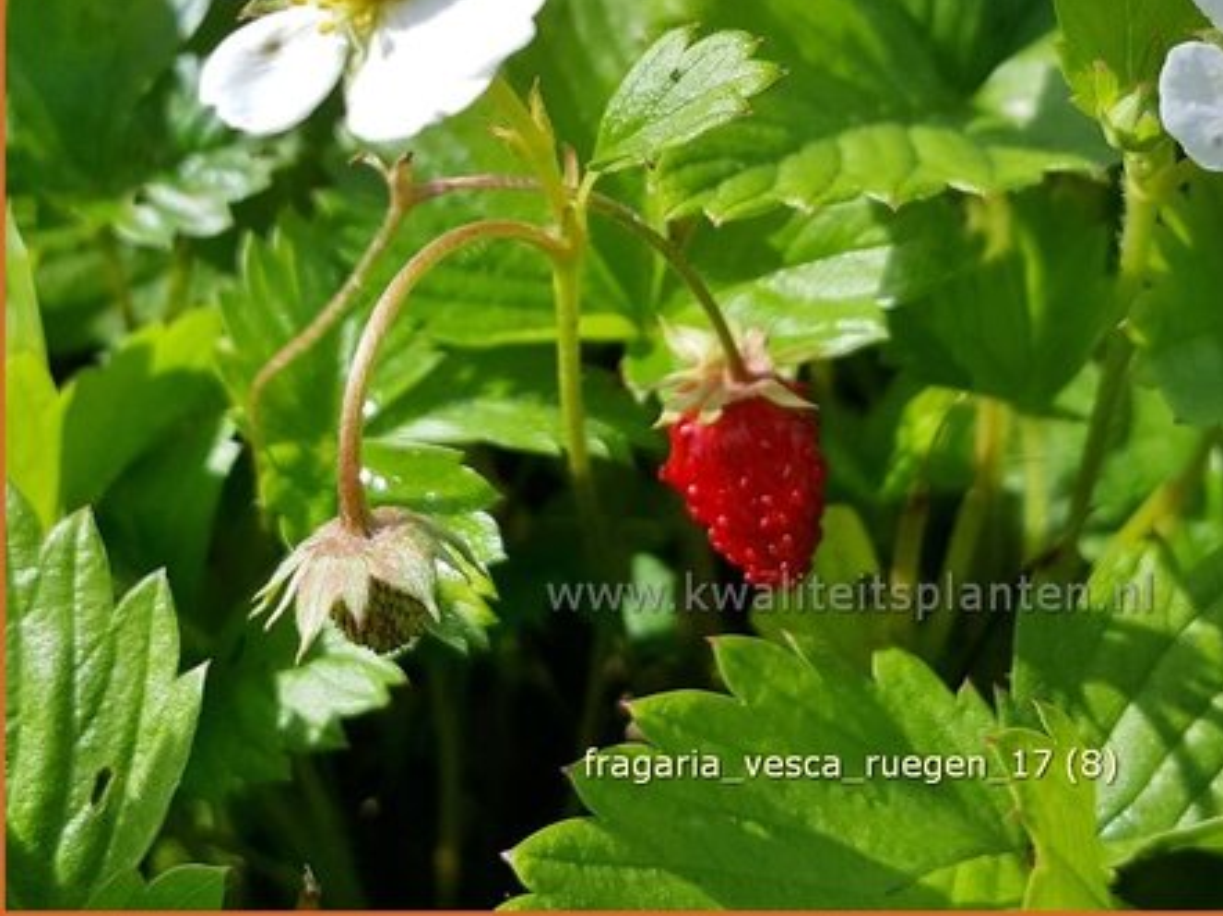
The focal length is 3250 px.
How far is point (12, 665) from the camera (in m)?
0.188
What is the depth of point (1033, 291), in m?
0.211
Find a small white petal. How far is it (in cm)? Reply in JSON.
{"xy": [446, 42], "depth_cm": 17.6}
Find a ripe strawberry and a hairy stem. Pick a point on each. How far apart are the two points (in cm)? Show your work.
Ripe strawberry: pixel (748, 460), depth ≈ 18.9 cm
Hairy stem: pixel (1119, 341), depth ≈ 19.9 cm
Offset across the image ≈ 2.3 cm
Depth offset = 19.9 - 18.9 = 1.0 cm
Total distance = sqrt(offset across the image^2 + depth offset^2) = sqrt(2.3^2 + 1.0^2) = 2.5 cm
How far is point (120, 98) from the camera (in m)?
0.228
